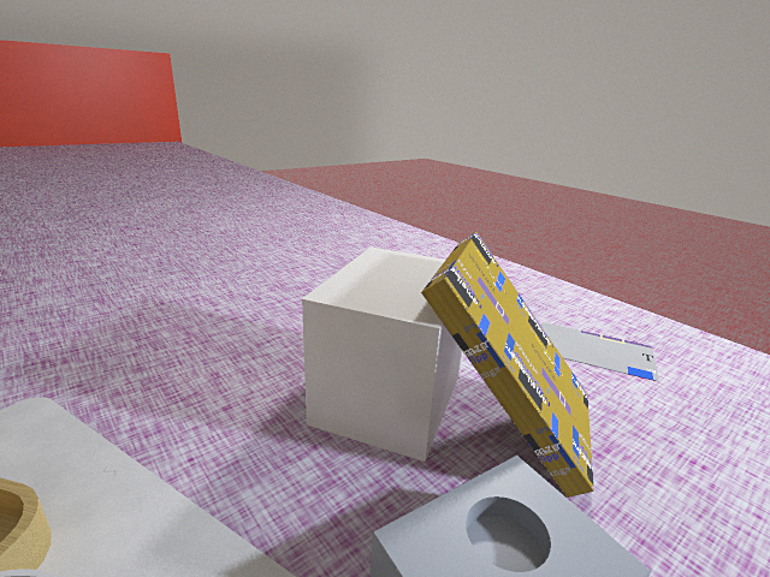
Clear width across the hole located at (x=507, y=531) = 3.1 centimetres
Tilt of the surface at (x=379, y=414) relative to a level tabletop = 90 degrees
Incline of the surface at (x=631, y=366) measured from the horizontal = 0 degrees
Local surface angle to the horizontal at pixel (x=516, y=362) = 49 degrees
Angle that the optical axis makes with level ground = 24 degrees
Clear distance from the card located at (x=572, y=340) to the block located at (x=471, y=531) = 15.5 centimetres
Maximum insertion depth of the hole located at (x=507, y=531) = 1.1 centimetres
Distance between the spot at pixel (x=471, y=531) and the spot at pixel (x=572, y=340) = 22.8 centimetres
